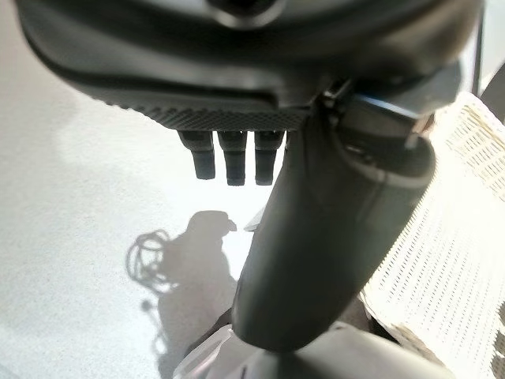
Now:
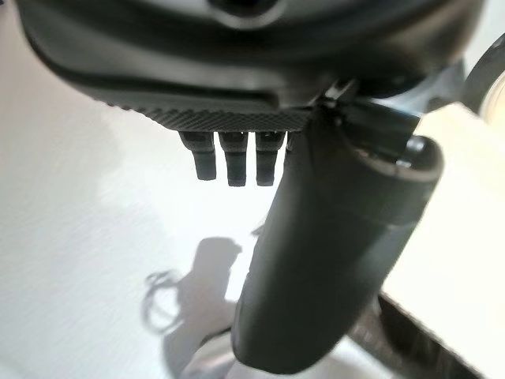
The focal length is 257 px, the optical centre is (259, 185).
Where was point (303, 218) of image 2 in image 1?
on the gripper
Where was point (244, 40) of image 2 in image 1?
on the gripper
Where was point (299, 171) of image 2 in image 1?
on the gripper
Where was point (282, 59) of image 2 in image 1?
on the gripper
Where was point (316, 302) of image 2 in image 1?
on the gripper
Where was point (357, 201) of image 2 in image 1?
on the gripper
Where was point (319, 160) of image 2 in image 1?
on the gripper
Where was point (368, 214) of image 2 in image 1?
on the gripper
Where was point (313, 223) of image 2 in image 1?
on the gripper
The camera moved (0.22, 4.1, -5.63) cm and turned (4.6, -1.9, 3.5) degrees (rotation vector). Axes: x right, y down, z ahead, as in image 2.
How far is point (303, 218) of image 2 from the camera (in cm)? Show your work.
In image 1: it moves with the camera, so can't triangulate
Depth by eye ≈ 7.8 cm
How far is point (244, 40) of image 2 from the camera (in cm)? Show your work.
In image 1: it moves with the camera, so can't triangulate
Depth by eye ≈ 5.1 cm
